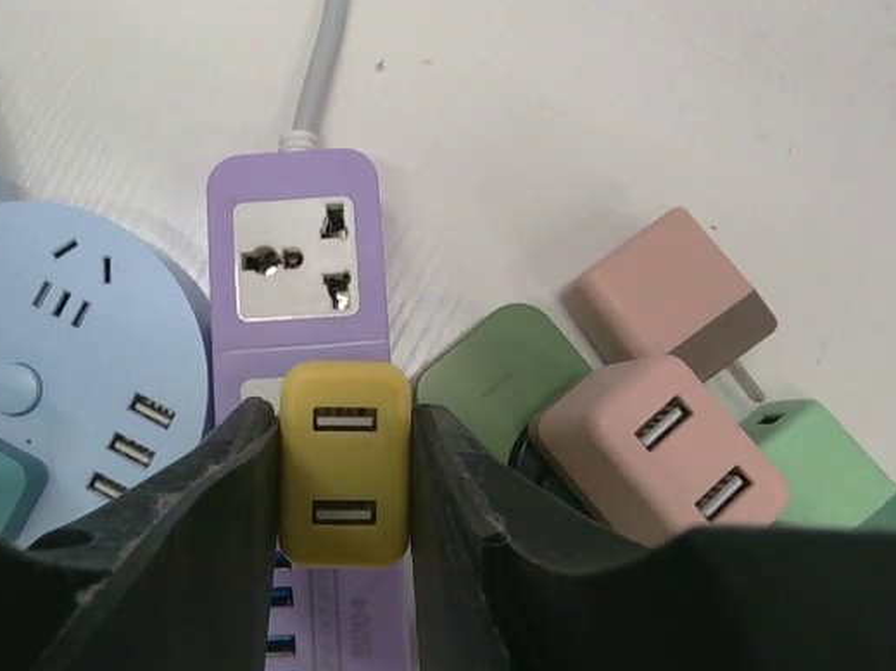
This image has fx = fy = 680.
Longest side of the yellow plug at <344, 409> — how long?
I'd say 4.0 cm.
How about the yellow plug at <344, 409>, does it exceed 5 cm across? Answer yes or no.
No.
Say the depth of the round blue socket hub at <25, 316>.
18.9 cm.
